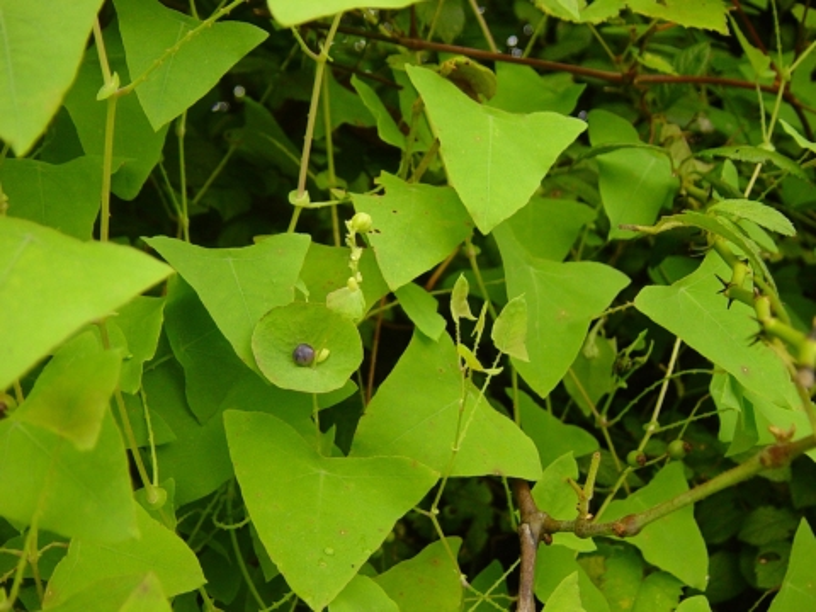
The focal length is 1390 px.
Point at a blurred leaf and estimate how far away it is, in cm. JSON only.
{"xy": [667, 531], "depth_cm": 38.8}
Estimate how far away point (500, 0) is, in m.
0.512
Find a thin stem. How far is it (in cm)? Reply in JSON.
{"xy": [313, 116], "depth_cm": 32.9}
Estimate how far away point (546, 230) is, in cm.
40.6
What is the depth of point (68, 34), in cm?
27.1
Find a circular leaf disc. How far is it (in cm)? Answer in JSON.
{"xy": [311, 334], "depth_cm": 31.5}
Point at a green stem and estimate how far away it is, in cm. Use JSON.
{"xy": [182, 175], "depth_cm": 36.9}
